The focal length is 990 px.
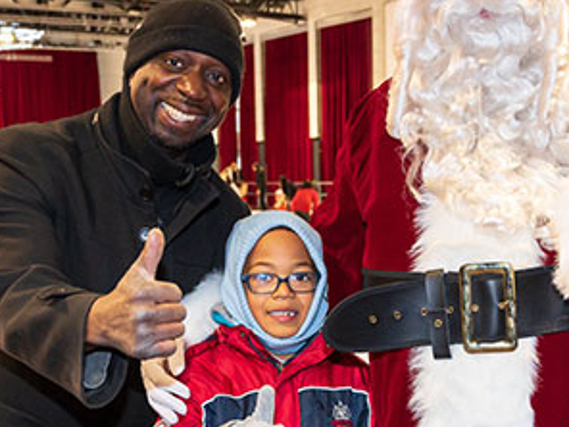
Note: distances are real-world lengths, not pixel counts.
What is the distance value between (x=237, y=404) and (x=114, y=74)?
96.8 ft

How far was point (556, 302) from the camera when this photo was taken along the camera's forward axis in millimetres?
1381

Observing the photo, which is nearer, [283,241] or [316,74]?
[283,241]

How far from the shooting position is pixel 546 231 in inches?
55.1

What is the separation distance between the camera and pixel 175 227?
166cm

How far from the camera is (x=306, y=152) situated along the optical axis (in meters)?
25.1

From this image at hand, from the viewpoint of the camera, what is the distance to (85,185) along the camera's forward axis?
1.63 meters

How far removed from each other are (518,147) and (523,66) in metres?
0.13

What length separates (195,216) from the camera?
168cm

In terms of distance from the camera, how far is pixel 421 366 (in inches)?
56.8

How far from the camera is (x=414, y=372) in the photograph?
145 centimetres

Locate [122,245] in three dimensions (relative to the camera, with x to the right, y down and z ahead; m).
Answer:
(-0.25, 0.05, 1.62)

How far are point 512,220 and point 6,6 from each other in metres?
25.0

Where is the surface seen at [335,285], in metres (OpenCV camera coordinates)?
(0.09, 0.13, 1.73)

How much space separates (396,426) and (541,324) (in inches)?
10.5

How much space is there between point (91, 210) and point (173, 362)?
29 cm

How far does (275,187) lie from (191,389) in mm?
23897

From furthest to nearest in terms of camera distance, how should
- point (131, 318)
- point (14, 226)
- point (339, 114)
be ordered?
point (339, 114)
point (14, 226)
point (131, 318)

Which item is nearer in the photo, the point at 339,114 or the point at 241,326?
the point at 241,326

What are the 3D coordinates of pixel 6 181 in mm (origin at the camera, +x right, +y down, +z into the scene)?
(-408, -44, 1559)

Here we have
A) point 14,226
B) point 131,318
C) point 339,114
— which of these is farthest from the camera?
point 339,114

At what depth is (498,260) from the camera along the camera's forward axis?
1.41 m
